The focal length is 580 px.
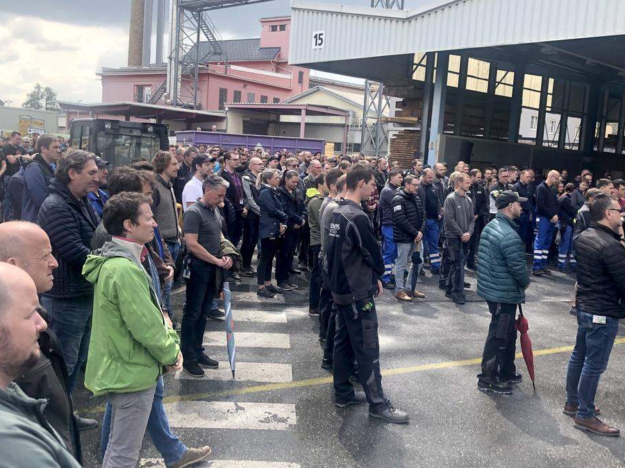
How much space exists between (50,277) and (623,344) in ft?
24.5

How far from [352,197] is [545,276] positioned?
8240 millimetres

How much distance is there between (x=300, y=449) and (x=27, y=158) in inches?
440

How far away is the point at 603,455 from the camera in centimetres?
474

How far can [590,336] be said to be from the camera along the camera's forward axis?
16.5ft

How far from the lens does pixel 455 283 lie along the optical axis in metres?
9.52

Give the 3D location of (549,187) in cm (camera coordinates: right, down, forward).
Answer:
(504, -99, 1224)

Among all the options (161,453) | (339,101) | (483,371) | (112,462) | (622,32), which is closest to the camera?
(112,462)

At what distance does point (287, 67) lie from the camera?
6022 cm

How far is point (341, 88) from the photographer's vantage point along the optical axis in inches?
2223

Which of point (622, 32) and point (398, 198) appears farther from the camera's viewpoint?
point (622, 32)

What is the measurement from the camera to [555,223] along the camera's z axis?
1213 cm

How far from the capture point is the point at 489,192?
40.2 ft

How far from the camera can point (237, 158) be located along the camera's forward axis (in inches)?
399

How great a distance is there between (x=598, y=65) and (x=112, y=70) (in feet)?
165

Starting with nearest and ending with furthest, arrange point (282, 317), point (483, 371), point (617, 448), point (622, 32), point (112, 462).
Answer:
point (112, 462) < point (617, 448) < point (483, 371) < point (282, 317) < point (622, 32)

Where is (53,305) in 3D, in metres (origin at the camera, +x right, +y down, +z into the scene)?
(-1.99, 0.55, 4.44)

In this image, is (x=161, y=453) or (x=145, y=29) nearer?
(x=161, y=453)

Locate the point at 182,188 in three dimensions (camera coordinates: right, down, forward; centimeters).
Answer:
(-245, -86, 1083)

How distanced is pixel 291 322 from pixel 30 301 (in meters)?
6.36

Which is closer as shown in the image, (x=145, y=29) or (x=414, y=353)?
(x=414, y=353)

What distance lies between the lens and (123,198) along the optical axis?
11.5 ft

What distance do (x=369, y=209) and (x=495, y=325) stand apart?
368cm
